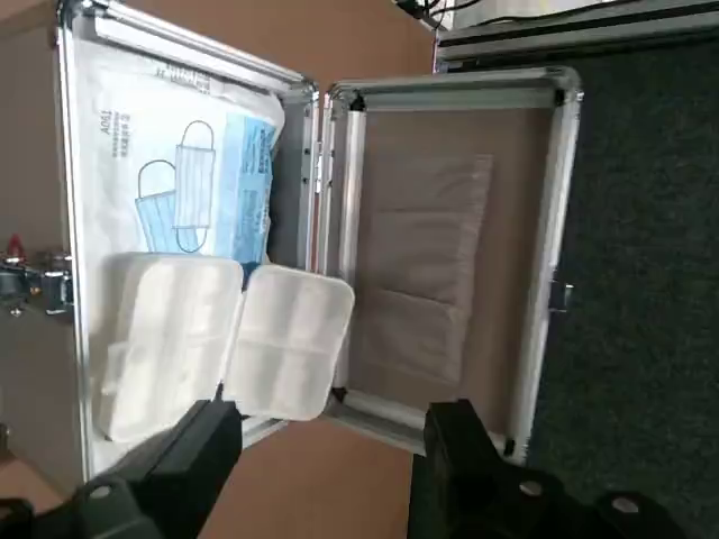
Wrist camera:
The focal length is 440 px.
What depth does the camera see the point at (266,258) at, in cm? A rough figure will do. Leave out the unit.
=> 33
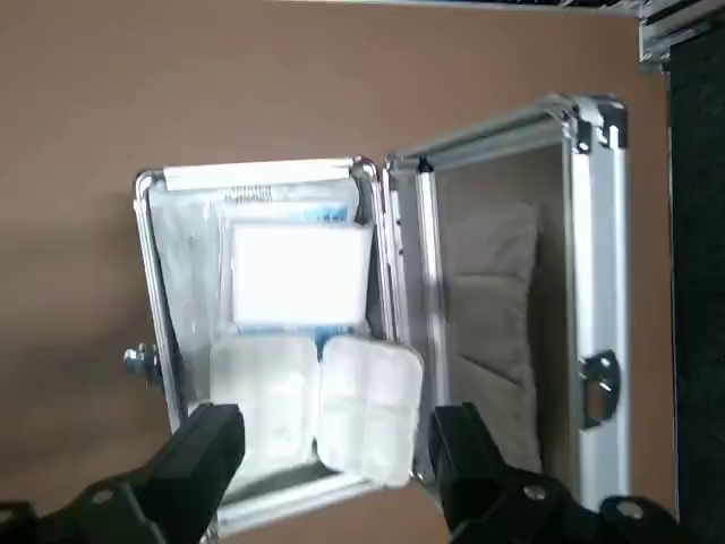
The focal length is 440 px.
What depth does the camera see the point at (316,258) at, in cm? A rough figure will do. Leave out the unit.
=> 32
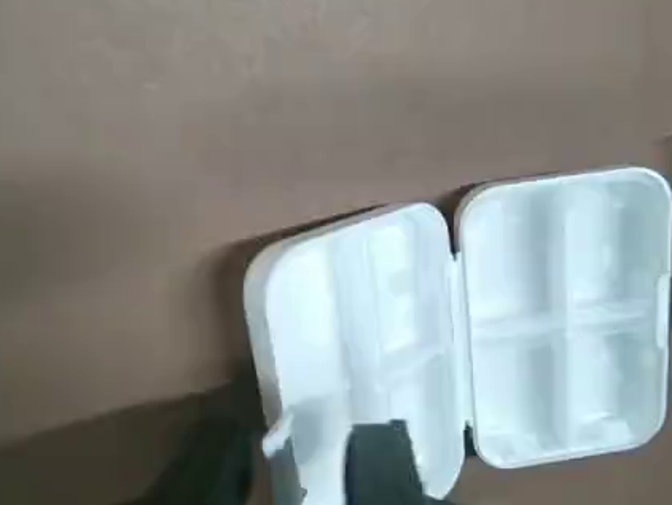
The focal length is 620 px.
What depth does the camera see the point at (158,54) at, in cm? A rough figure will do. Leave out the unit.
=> 17
